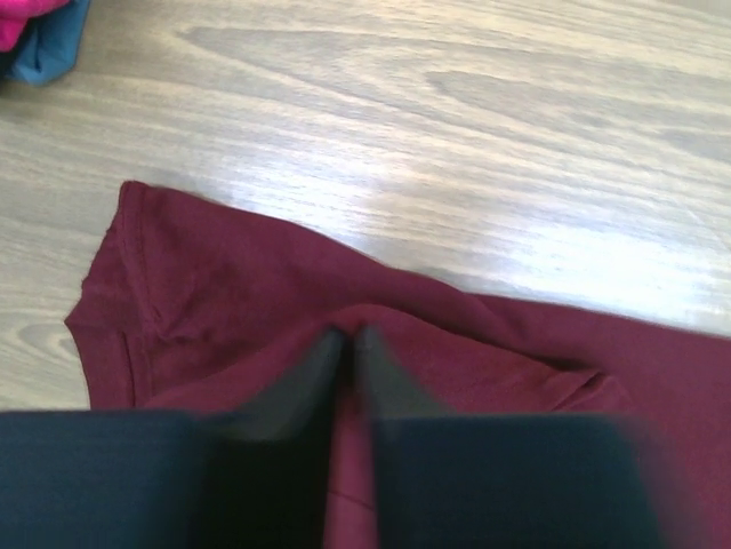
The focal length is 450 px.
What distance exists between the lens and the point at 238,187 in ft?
0.732

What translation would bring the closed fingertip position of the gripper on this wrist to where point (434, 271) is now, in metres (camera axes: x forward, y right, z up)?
(0.074, 0.039, 0.021)

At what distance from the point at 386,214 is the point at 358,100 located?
56 millimetres

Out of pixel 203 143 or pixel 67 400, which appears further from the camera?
pixel 67 400

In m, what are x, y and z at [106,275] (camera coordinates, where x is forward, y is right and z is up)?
(0.223, -0.132, 0.003)

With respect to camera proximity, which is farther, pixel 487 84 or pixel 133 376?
pixel 133 376

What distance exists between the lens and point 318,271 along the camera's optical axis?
222 millimetres

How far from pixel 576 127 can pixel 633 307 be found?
0.304 ft

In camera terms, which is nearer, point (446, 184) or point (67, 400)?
point (446, 184)

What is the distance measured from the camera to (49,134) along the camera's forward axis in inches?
8.84

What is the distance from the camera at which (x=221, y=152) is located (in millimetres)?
221

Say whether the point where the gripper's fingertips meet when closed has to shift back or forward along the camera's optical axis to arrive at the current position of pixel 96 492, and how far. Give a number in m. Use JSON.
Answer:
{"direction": "back", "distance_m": 0.099}

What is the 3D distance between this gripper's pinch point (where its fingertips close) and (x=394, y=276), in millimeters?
78

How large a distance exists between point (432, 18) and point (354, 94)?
50mm

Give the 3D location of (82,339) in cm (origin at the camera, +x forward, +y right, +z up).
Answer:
(23.0, -14.9, -3.0)

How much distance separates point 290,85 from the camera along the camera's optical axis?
8.48 inches

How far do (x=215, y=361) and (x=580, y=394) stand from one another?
0.182 metres

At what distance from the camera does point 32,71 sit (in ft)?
0.680

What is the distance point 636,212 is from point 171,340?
0.237m

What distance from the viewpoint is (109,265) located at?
0.223 m

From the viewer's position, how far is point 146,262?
20.9 cm

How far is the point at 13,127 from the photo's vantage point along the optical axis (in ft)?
0.738

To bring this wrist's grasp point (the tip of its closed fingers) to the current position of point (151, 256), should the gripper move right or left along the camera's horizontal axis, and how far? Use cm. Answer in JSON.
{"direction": "left", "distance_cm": 9.6}

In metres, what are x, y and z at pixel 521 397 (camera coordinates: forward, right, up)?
(0.213, 0.073, -0.056)

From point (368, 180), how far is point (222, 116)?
0.079 metres
